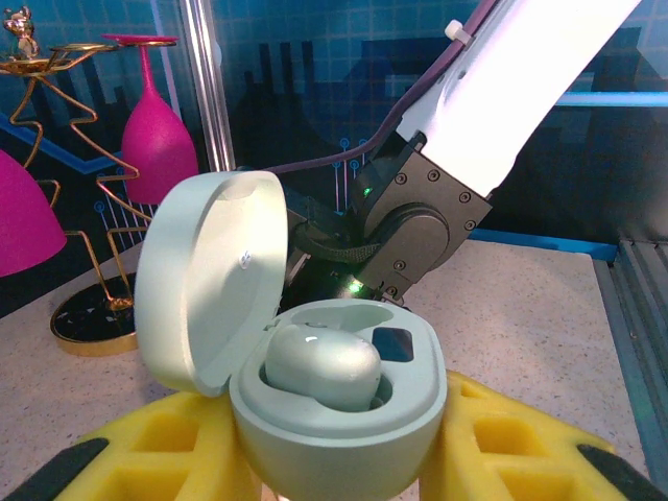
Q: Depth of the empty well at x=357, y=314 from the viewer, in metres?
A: Roughly 0.097 metres.
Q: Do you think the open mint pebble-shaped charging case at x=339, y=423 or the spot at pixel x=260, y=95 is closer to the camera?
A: The open mint pebble-shaped charging case at x=339, y=423.
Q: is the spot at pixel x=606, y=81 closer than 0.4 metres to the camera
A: No.
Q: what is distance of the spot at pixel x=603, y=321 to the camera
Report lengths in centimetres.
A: Roughly 45.1 centimetres.
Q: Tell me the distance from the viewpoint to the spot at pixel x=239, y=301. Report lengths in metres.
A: Roughly 0.093 metres.
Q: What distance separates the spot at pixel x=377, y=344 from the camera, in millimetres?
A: Roughly 81 millimetres.
